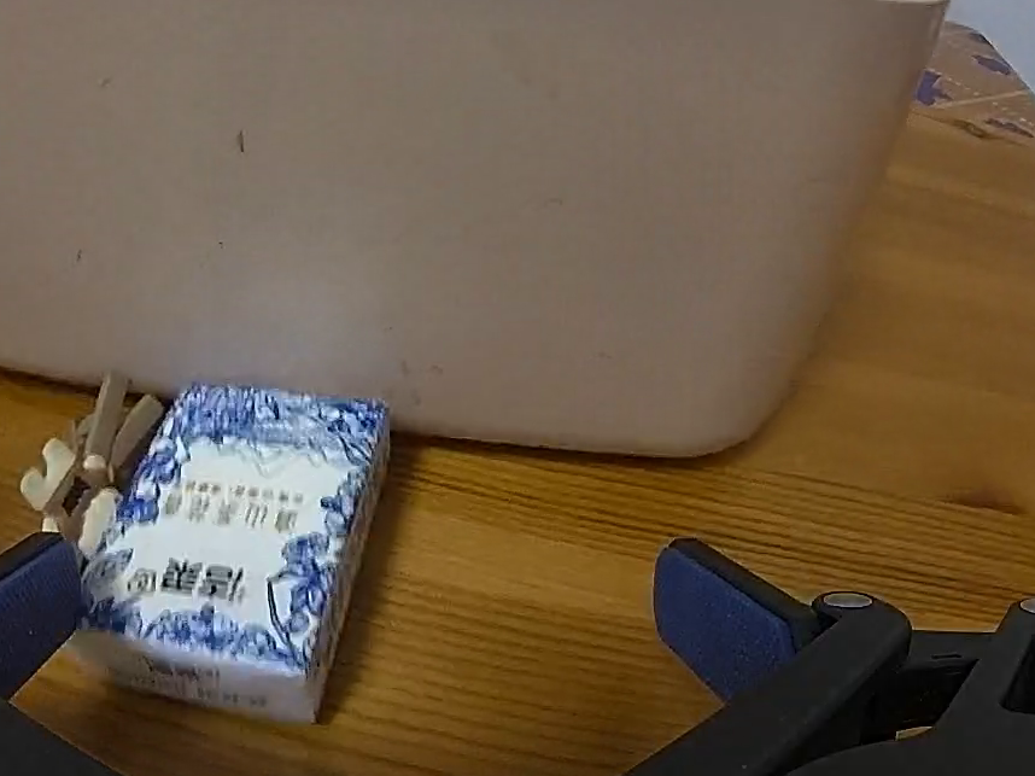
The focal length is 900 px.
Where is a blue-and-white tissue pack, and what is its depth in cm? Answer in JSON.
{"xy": [220, 572], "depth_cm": 15.2}
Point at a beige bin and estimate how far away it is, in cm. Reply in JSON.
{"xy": [495, 120], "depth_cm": 13.8}
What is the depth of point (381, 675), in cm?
16.2
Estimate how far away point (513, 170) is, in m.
0.144
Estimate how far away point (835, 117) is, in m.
0.132
